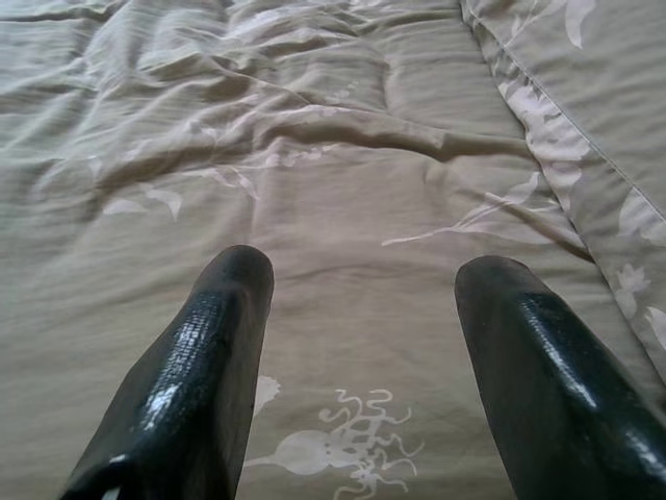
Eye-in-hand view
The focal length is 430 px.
**Please compute the straight-line distance between the wrinkled beige floral bedsheet located at (312, 177) and the spot at (375, 57). I need it in cm.**
About 17.3 centimeters.

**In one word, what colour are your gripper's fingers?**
Black

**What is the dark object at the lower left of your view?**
It is one of the fingers of my gripper.

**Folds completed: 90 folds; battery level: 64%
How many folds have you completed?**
90 folds

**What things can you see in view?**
Two gripper fingers and floral-patterned fabric.

**what is distance between the spot at (257, 42) and the spot at (223, 351)
I need it in cm.**
About 42.2 centimeters.

**Ranking the spot at (257, 42) and the spot at (153, 143) by distance from the camera, which comes out farther?**
The spot at (257, 42).

**Tell me the distance from the camera to the wrinkled beige floral bedsheet located at (312, 177). I need it in cm.**
About 31.7 centimeters.

